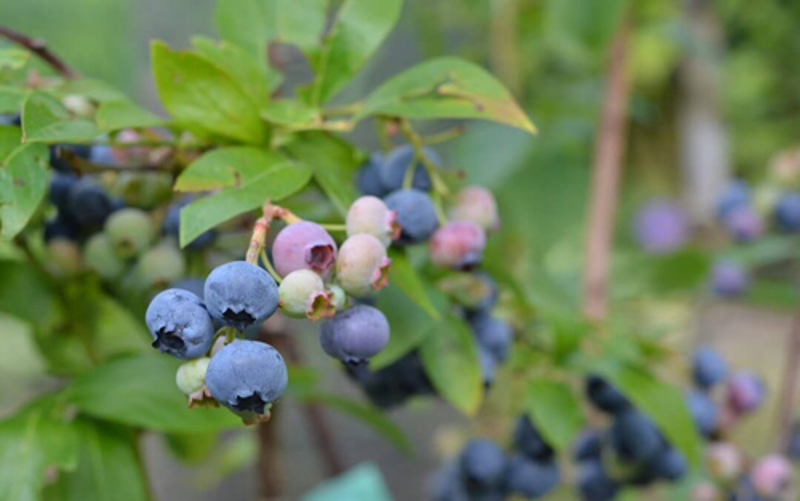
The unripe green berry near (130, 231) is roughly 11mm across.
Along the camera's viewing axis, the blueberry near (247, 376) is 211mm out.
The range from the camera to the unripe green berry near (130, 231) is 287mm.
